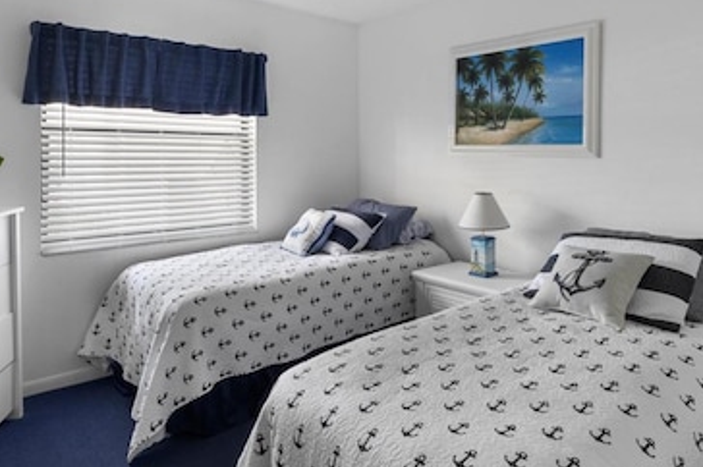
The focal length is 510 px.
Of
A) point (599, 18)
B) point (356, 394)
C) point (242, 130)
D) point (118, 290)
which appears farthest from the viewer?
point (242, 130)

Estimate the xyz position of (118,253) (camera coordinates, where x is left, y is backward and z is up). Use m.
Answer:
(1.43, -3.24, -0.10)

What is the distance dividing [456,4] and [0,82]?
2.80 m

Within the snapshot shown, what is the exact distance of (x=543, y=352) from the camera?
178 centimetres

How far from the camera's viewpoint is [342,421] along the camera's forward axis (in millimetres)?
1418

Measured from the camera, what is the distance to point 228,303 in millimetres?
2590

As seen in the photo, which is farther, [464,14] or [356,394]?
[464,14]

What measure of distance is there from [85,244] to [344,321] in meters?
1.61

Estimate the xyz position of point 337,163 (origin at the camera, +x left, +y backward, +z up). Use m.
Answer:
(0.11, -4.18, 0.60)

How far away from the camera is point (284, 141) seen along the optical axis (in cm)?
387

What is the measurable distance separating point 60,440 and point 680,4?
3.66 meters

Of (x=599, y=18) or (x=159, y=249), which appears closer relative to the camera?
(x=599, y=18)

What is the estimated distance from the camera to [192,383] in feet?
8.09

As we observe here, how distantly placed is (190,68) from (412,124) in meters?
1.62

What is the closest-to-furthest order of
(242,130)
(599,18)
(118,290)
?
(599,18), (118,290), (242,130)

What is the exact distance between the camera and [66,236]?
3079 millimetres

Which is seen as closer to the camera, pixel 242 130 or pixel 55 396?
pixel 55 396

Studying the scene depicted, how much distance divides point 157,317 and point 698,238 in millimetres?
2604

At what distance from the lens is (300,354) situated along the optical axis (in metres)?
2.85

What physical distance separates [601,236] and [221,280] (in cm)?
193

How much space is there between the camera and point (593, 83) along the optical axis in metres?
2.68

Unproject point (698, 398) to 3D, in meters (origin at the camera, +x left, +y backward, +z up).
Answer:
(-1.02, -1.53, -0.47)

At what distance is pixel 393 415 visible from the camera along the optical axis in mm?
1408
